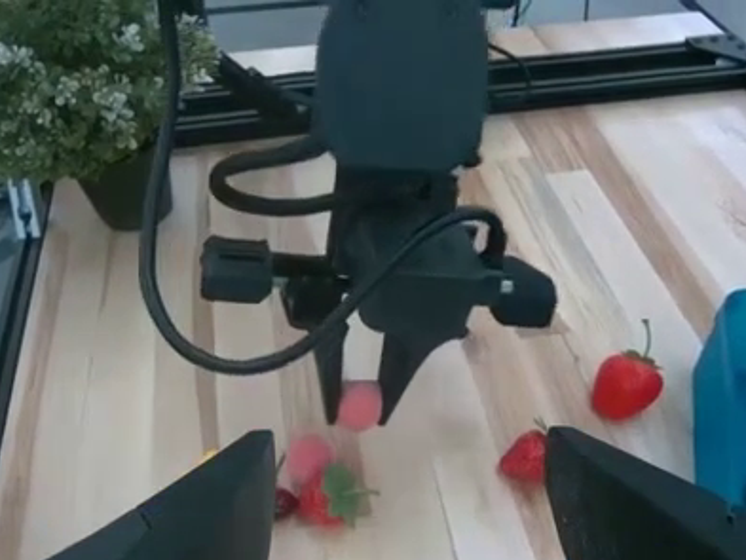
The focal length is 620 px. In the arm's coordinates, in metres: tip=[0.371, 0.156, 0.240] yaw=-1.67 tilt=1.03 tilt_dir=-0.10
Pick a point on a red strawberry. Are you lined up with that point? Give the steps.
Red strawberry: pixel (627, 388)
Where the gripper would land, going straight down: below the image
Offset right in the image: about 0.167 m
Offset up in the image: about 0.169 m
Image right, in the arm's axes = (cos(yaw), sin(yaw)) = (cos(-1.67), sin(-1.67)) = (-0.099, -0.995)
Image up, in the arm's axes = (-sin(yaw), cos(yaw)) = (0.995, -0.099)
Move = offset right * image right + offset up * image up = 0.167 * (-0.099, -0.995) + 0.169 * (0.995, -0.099) = (0.152, -0.183) m
Target = tip + move = (0.371, 0.156) + (0.152, -0.183) = (0.523, -0.027) m
Distance to move = sqrt(0.152^2 + (-0.183)^2) = 0.238 m
Lined up (within 0.02 m)? 0.238 >= 0.02, so no
